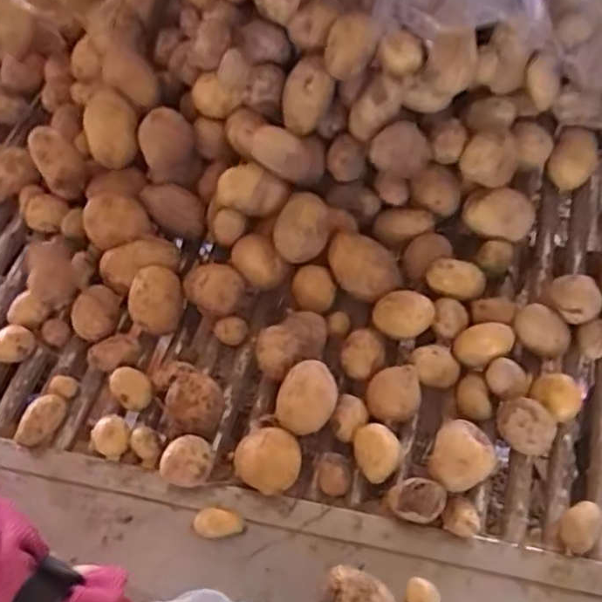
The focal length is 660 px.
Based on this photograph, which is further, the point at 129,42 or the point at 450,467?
the point at 129,42

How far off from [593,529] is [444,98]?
401 millimetres

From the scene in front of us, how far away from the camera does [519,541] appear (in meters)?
0.462

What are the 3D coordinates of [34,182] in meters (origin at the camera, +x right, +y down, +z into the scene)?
(-0.275, -0.116, 0.725)

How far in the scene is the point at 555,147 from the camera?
2.268 feet

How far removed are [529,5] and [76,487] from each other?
0.584 m

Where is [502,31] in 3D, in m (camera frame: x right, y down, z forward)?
(0.178, -0.229, 0.625)

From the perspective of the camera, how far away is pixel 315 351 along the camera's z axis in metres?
0.550

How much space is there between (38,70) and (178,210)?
1.061 ft

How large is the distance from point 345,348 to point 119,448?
20.2 centimetres

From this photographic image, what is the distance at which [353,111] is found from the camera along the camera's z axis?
660 mm

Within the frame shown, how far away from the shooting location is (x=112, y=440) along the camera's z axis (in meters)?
0.518

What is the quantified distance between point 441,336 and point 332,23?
29.0 cm

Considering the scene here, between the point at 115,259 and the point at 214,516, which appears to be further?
the point at 115,259

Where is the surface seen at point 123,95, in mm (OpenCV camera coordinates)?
(-170, -191, 687)

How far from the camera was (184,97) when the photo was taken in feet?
2.318

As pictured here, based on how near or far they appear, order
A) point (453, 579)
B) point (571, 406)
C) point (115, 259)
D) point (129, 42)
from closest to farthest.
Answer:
point (453, 579) → point (571, 406) → point (115, 259) → point (129, 42)

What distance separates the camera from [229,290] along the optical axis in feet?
1.956

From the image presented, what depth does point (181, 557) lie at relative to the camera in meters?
0.474

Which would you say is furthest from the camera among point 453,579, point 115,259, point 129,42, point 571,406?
point 129,42

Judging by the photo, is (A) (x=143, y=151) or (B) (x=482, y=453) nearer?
(B) (x=482, y=453)

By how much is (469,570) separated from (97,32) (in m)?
0.620

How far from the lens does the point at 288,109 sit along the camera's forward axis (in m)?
0.651
